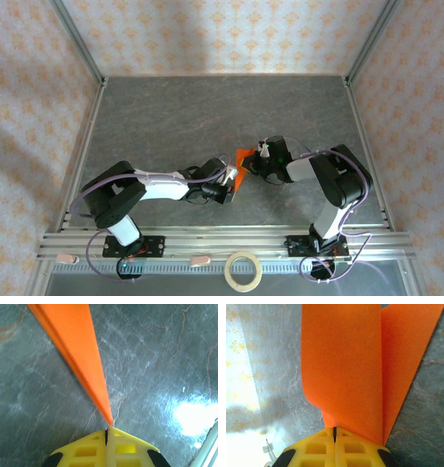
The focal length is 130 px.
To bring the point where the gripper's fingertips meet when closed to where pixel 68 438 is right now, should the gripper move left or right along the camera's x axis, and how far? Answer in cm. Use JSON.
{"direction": "left", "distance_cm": 2.6}

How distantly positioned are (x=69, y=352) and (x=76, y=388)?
23 millimetres

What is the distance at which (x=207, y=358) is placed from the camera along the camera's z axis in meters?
0.16

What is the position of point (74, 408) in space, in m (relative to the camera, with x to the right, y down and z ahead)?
(-0.021, 0.015, 0.086)

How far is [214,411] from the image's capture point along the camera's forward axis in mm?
174

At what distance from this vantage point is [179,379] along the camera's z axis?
13.7 cm

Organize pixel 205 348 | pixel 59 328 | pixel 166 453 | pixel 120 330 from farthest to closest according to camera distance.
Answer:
1. pixel 205 348
2. pixel 166 453
3. pixel 120 330
4. pixel 59 328

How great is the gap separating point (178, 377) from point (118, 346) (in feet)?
0.25

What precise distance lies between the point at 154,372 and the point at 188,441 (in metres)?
0.09

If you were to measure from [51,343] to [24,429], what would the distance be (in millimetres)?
51

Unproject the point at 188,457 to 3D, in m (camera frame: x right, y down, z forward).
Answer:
(0.091, 0.079, 0.148)

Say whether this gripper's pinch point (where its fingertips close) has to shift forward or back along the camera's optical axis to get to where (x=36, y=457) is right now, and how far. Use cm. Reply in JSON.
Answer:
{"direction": "back", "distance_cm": 1.8}

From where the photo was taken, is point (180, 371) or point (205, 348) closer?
point (180, 371)

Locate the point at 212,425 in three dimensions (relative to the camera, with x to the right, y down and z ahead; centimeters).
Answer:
(13.6, 5.1, 17.2)

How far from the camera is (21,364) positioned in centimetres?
7.2

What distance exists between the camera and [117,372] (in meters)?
0.10

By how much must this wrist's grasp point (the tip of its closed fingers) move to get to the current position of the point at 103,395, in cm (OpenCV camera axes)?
(-0.4, -2.8, 0.1)

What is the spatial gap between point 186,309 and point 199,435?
0.472 feet

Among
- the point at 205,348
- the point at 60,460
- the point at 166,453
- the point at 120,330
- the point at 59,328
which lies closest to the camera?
the point at 60,460

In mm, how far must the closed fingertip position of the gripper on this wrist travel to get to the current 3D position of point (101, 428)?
7

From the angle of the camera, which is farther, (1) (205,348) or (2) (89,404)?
(1) (205,348)

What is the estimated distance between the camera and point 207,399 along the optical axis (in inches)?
6.51

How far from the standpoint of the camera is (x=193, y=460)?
152mm

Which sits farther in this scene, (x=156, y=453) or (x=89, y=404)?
(x=89, y=404)

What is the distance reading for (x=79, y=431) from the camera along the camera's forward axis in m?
0.09

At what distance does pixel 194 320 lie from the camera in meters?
0.15

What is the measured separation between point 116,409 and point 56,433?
4.4cm
